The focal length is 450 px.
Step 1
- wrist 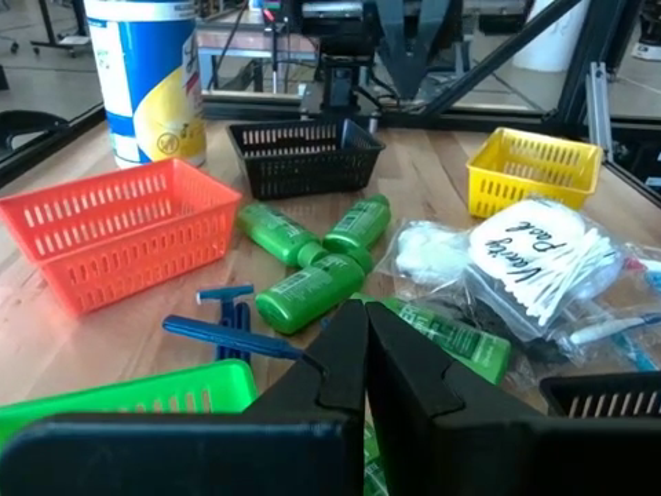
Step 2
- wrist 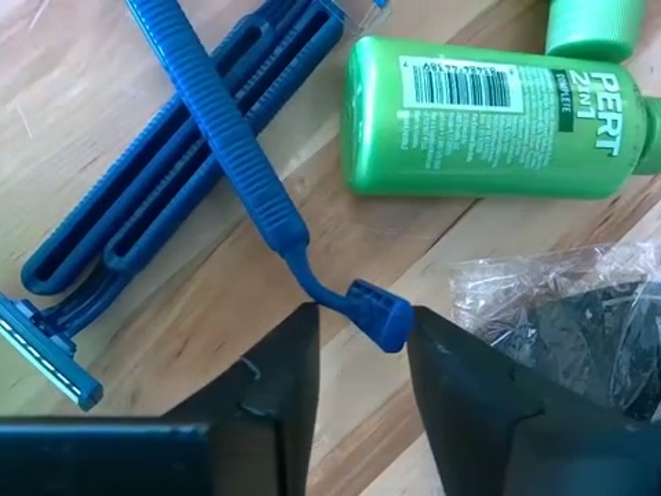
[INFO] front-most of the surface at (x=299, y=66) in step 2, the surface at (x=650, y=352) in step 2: surface at (x=299, y=66) in step 2
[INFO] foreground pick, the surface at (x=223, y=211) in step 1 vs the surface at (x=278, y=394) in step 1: surface at (x=278, y=394) in step 1
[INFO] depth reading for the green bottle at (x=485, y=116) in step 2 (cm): 10.6
